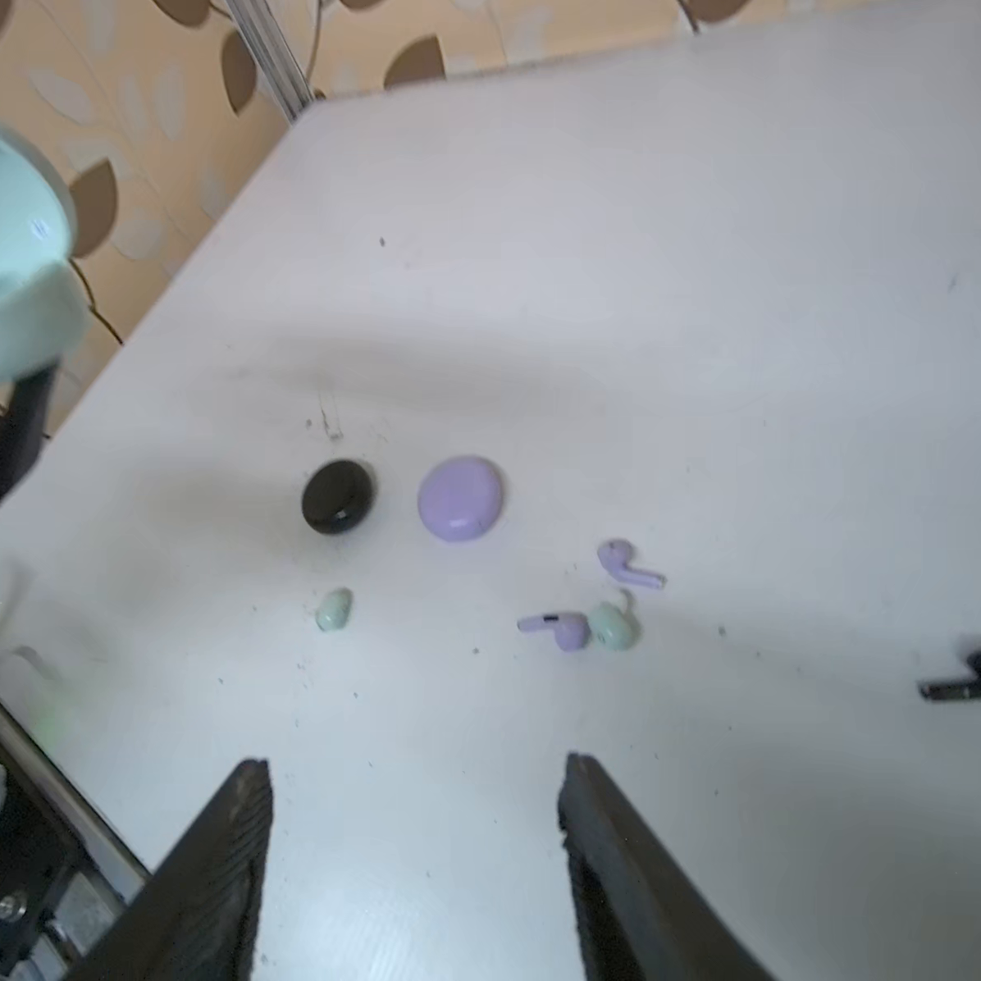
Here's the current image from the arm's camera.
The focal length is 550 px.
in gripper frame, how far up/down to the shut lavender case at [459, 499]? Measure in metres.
Move the gripper 0.066 metres down.
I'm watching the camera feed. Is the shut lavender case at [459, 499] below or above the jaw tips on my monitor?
The shut lavender case at [459, 499] appears above the jaw tips in the picture.
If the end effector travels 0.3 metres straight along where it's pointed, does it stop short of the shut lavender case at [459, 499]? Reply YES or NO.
NO.
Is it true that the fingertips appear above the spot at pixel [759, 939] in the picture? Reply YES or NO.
YES.
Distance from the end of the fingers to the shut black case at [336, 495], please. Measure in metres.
0.265 metres in a straight line.
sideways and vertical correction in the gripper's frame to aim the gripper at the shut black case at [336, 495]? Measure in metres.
Move the gripper 0.047 metres left and 0.082 metres down.
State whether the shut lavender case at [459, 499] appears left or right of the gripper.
Right, as far as I can tell.
